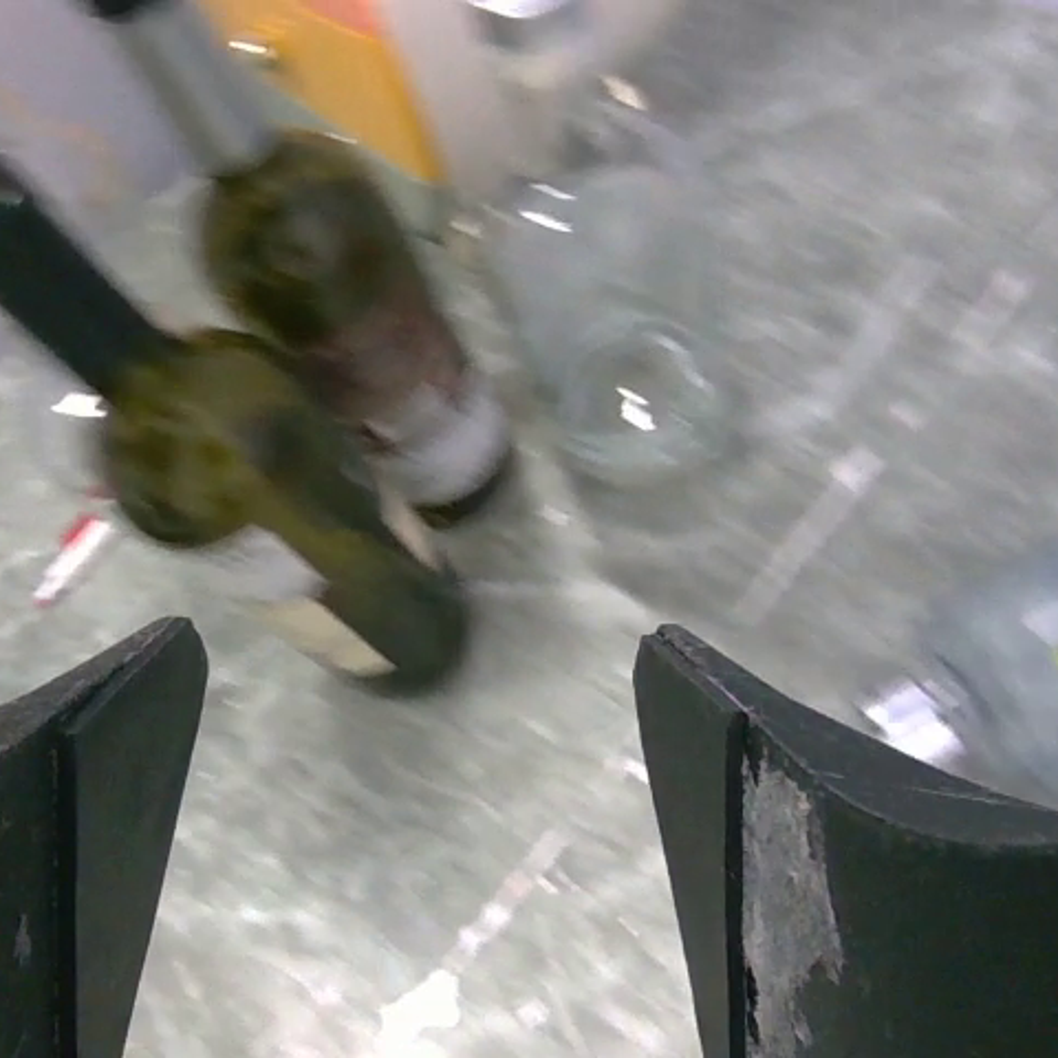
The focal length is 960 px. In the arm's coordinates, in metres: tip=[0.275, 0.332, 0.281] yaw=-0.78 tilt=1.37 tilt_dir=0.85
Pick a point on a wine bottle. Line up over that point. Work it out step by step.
Wine bottle: at (234, 468)
Spot straight below the gripper: (653, 883)
Gap right in the image ≈ -0.089 m
Gap up in the image ≈ 0.095 m
Image right, in the arm's axes = (cos(yaw), sin(yaw)) = (cos(-0.78), sin(-0.78)) = (0.711, -0.703)
Image up, in the arm's axes = (-sin(yaw), cos(yaw)) = (0.703, 0.711)
Move = gap right × image right + gap up × image up = -0.089 × (0.711, -0.703) + 0.095 × (0.703, 0.711) = (0.004, 0.130) m
Goal = tip + move = (0.275, 0.332) + (0.004, 0.130) = (0.279, 0.462) m
Length of the move = √(0.004² + 0.130²) = 0.130 m
Lined up to begin with (within 0.02 m)? 0.130 ≥ 0.02, so no
